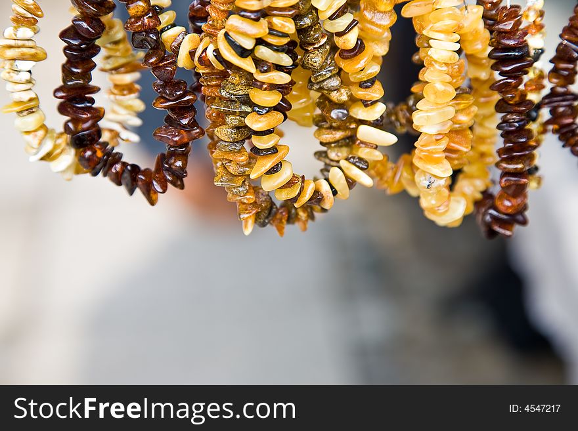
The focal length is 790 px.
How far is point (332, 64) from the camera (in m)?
0.178
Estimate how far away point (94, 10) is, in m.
0.177
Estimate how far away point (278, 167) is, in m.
0.182
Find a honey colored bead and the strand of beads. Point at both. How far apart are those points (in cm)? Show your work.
Honey colored bead: at (433, 116), depth ≈ 18.0 cm
Strand of beads: at (510, 124), depth ≈ 18.6 cm
Difference across the image ≈ 1.9 cm
Depth difference = 18.6 - 18.0 = 0.6 cm
Distance = √(difference across the image² + depth difference²) = √(1.9² + 0.6²) = 2.0 cm
